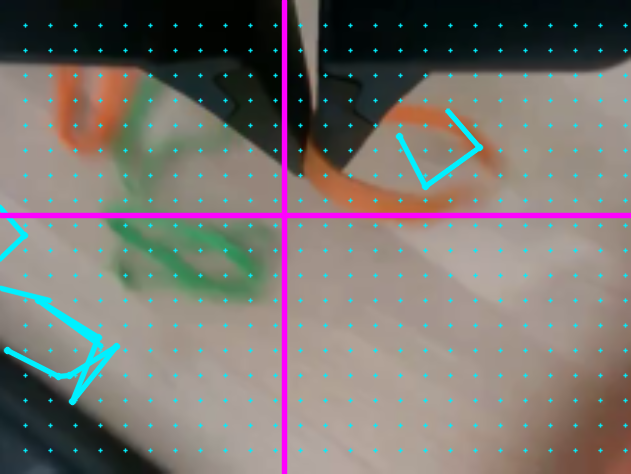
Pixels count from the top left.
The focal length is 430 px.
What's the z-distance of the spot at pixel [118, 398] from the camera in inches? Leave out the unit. 8.4
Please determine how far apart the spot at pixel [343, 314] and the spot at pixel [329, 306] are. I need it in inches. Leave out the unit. 0.3
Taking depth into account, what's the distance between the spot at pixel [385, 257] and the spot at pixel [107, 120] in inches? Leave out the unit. 5.6
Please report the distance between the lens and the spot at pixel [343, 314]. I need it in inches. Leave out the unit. 7.6
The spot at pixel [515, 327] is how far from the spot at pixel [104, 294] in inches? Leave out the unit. 7.5
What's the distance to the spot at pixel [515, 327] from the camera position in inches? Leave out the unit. 7.2
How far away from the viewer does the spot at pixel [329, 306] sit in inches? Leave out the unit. 7.7
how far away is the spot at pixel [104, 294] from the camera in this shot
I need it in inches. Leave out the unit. 8.3
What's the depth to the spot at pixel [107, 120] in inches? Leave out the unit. 8.0
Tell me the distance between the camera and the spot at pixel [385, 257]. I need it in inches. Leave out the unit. 7.4
